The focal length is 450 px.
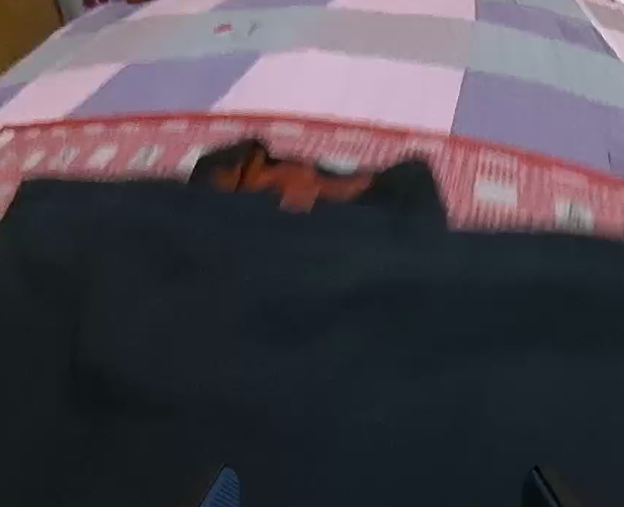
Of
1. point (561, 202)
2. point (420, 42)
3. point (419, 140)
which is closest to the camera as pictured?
point (561, 202)

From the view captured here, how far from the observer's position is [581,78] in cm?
62.6

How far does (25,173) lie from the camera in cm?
55.9

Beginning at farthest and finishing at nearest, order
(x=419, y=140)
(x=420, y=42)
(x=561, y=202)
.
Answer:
(x=420, y=42) → (x=419, y=140) → (x=561, y=202)

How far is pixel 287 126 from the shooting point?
0.523 m

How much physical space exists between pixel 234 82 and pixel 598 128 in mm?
514

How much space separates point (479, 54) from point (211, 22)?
0.588 metres

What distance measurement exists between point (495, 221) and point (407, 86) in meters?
0.291

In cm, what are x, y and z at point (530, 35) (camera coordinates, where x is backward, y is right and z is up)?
(-76.4, 40.8, 46.7)

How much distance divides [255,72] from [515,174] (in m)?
0.426

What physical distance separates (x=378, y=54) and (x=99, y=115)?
44.7cm

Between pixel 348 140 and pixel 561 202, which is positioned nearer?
pixel 561 202

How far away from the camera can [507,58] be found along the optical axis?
663 mm

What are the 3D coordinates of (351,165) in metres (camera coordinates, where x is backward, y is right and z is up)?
(-0.452, 0.038, 0.090)

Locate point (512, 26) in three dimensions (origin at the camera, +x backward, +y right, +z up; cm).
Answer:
(-80.8, 39.0, 50.8)

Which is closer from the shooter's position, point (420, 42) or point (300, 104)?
point (300, 104)

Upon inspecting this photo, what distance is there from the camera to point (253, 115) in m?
0.555

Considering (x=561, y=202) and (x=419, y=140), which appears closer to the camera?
(x=561, y=202)

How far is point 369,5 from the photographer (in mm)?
903

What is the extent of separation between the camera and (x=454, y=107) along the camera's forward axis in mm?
534

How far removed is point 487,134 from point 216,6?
0.877 metres

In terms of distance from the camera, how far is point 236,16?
3.044ft

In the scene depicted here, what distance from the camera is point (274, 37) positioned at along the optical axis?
78.1 centimetres
